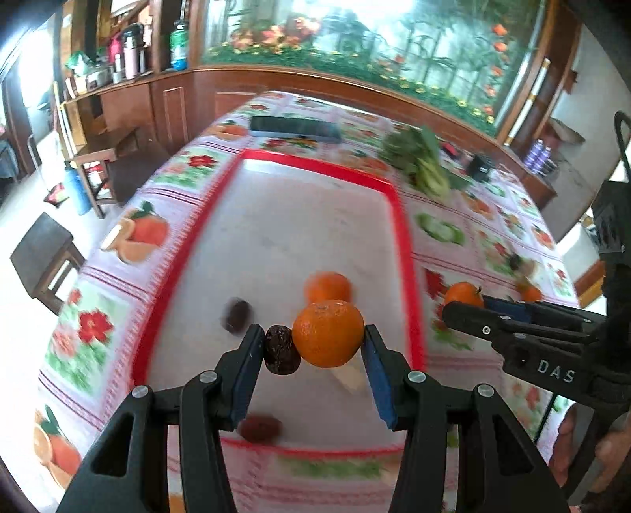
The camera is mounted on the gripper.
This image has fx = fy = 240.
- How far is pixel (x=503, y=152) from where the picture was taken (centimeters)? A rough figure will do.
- Around 99 cm.
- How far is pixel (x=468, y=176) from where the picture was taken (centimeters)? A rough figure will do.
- Around 46 cm.
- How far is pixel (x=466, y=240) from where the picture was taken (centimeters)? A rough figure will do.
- Around 31 cm.
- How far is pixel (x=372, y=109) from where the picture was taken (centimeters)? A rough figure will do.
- Around 102 cm.
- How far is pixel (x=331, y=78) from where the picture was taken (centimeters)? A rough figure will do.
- Around 91 cm.
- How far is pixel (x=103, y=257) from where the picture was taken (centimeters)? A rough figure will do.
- Around 18 cm.
